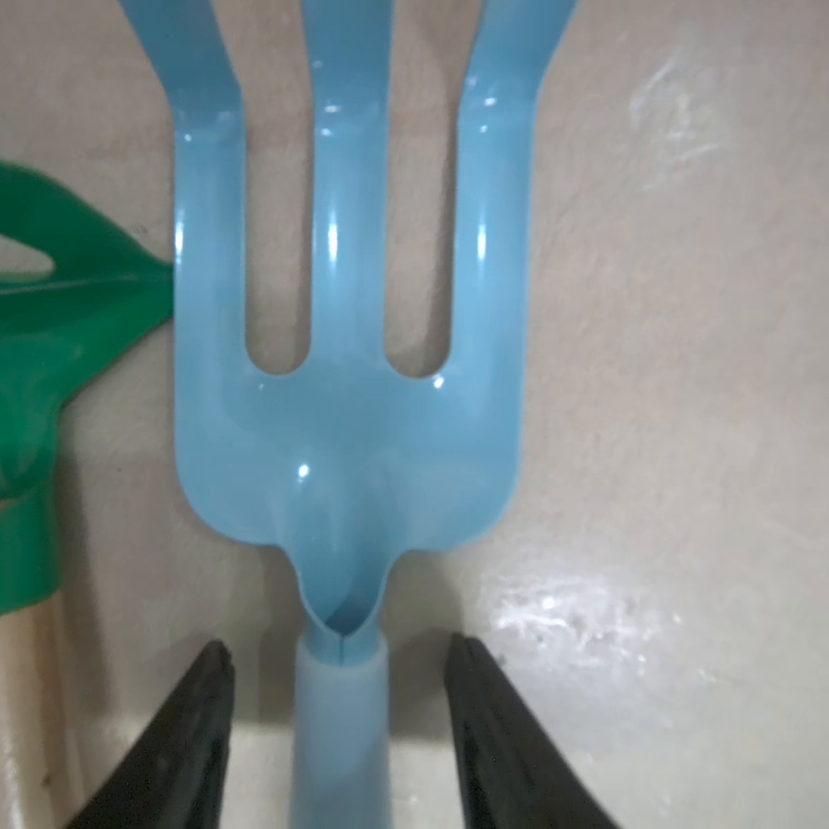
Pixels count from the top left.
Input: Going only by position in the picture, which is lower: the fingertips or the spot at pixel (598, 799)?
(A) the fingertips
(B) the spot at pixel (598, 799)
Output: B
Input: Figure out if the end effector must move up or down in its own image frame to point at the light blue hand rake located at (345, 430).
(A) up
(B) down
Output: A
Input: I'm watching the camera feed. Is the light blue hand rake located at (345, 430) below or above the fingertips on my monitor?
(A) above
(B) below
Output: A
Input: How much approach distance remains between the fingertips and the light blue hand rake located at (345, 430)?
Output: 1.2 centimetres
